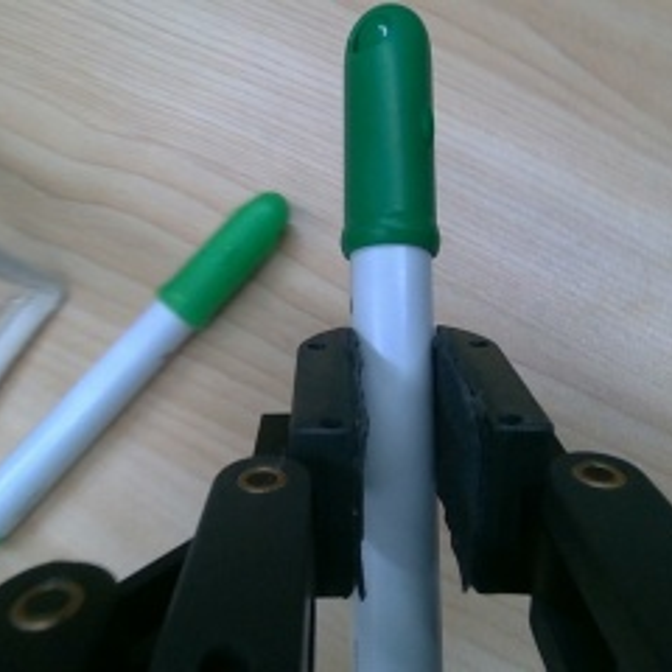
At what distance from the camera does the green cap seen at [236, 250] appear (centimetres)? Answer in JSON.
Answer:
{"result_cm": 17.8}
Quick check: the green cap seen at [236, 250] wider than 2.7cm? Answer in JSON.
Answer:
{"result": false}
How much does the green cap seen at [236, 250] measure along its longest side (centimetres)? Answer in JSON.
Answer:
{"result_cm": 4.4}
